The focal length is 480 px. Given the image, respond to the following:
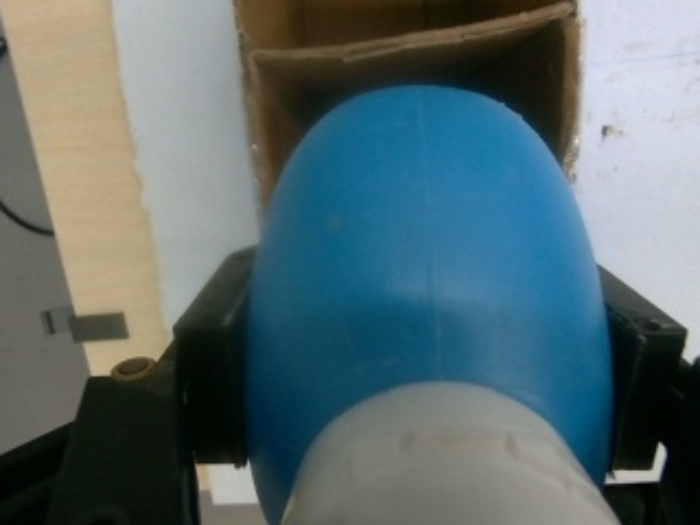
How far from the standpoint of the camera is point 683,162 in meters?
0.294

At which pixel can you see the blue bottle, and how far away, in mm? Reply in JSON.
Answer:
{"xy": [425, 272], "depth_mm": 69}

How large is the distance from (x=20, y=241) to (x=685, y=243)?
126.7 cm

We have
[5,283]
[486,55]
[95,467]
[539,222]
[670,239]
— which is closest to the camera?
[95,467]

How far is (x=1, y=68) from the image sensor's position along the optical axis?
1021mm

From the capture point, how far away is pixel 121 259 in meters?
0.360

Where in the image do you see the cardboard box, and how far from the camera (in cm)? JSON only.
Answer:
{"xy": [410, 55], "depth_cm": 14.4}

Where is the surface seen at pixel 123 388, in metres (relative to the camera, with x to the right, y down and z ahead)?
(-0.032, 0.018, 0.067)

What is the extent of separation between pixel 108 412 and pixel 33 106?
0.361m

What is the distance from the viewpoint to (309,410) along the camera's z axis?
0.069 metres

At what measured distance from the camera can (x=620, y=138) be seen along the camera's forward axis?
293mm

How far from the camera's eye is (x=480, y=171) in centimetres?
7.8

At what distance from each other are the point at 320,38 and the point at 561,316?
10.57 inches

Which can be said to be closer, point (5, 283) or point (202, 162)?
point (202, 162)

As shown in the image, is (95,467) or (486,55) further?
(486,55)

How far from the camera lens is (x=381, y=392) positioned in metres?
0.066

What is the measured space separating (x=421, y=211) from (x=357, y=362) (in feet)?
0.081

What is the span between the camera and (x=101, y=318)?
374 mm

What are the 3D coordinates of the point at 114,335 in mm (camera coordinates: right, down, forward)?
(-185, 58, 376)
